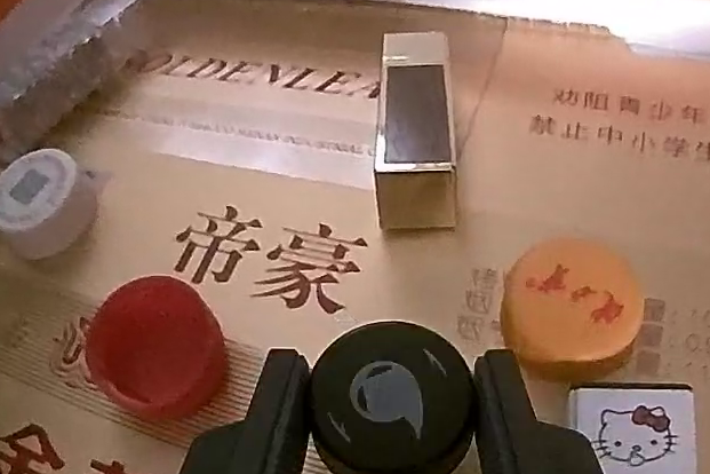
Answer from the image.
To bring the black round cap at pixel (392, 409) toward the Hello Kitty lighter, should the gripper drag it leftward in the image?
1. yes 2. no

2

In the camera's image, would moving the Hello Kitty lighter straight to the right head it toward the black round cap at pixel (392, 409)?
1. yes 2. no

2

Treating the image as a 2D array with row 0 at the bottom, is the orange cap at pixel (572, 300) in a higher-numbered row than the black round cap at pixel (392, 409)?
1. no 2. yes

2

